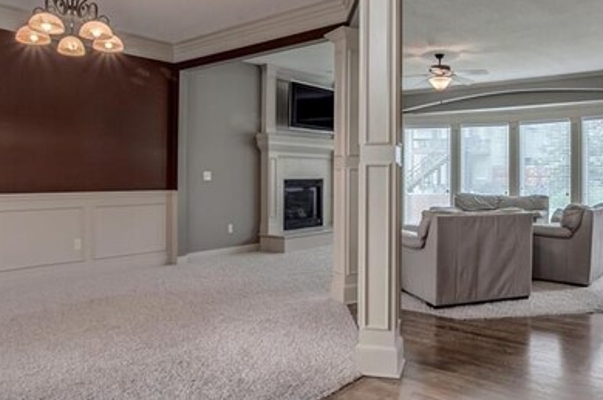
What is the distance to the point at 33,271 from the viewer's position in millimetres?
5302

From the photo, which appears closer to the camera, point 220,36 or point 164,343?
point 164,343

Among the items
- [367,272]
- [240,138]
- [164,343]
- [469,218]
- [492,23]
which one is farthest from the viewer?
[240,138]

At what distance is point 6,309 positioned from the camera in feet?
13.9

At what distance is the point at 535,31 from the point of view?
4995mm

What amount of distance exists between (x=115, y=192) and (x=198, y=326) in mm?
2818

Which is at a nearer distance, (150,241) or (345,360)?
(345,360)

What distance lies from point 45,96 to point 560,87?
23.0 feet

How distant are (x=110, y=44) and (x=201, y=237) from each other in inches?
137

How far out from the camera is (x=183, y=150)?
6394 mm

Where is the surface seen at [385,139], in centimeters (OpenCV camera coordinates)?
(47, -33, 262)

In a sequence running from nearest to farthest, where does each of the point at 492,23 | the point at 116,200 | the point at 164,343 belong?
the point at 164,343
the point at 492,23
the point at 116,200

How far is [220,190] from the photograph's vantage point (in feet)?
22.7

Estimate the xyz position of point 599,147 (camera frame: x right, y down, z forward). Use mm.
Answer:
(4688, -824, 7121)

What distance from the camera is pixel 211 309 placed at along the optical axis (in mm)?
4144

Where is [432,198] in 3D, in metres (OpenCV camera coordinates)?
(2.58, -0.04, 9.27)

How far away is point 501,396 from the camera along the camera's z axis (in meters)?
2.40

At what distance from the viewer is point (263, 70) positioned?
284 inches

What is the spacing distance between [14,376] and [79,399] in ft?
1.88

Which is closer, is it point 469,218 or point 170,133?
point 469,218

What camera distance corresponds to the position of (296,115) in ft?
24.4

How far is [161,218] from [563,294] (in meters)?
4.70

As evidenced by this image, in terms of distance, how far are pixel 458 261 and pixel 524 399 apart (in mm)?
1730
